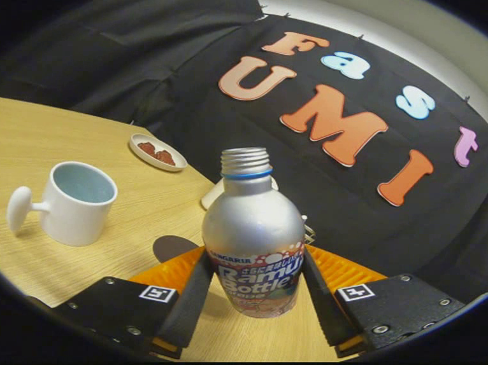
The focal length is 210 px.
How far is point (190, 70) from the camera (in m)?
0.76
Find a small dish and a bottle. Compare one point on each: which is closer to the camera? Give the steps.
Small dish: at (158, 152), depth ~ 55.5 cm
Bottle: at (253, 238), depth ~ 10.1 cm
Depths: 10.1 < 55.5
Closer: bottle
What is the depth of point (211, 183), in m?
0.71
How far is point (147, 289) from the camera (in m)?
0.07
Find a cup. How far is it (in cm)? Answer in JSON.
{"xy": [77, 203], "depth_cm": 11.3}
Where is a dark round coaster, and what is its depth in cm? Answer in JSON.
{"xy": [172, 247], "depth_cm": 28.6}
